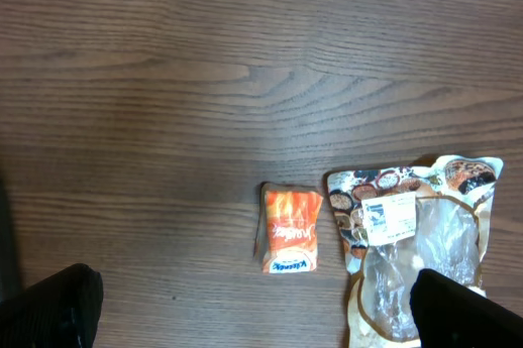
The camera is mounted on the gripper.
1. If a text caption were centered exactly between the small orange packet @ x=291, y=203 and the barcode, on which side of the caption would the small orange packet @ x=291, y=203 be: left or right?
left
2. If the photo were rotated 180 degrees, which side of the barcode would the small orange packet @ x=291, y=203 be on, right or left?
right
